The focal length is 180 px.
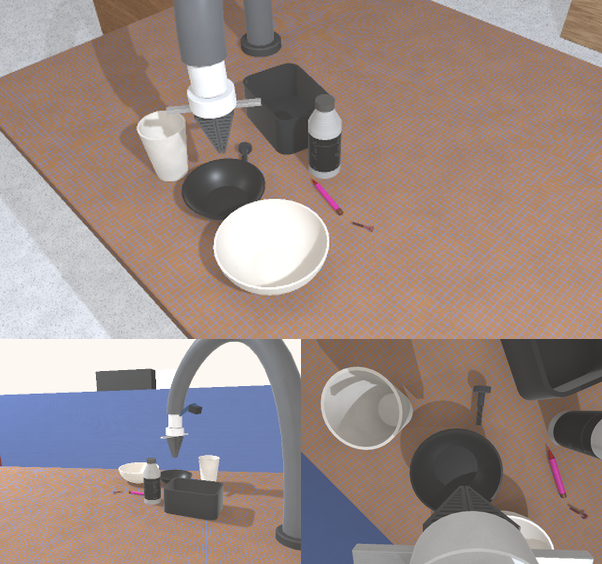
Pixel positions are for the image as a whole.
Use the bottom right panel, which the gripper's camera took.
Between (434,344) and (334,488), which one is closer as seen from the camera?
(434,344)

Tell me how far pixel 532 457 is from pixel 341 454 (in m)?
0.302

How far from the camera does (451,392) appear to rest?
0.257 metres

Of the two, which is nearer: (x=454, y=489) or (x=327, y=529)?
(x=454, y=489)

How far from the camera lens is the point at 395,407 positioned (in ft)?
0.844

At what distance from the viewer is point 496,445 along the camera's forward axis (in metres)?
0.275

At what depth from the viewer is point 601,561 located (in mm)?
326

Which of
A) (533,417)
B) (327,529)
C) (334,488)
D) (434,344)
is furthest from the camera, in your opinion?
(334,488)

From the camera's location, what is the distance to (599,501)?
298 mm

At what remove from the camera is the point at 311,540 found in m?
0.523

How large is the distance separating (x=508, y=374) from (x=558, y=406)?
8.8cm

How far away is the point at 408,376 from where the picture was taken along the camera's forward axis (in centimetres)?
25.1

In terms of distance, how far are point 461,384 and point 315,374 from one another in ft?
0.685

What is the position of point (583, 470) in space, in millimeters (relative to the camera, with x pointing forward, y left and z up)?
(285, -214, -32)

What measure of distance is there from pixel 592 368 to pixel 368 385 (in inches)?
11.75

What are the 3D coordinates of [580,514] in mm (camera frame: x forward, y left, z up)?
(296, -217, -106)

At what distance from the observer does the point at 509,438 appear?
0.272 m
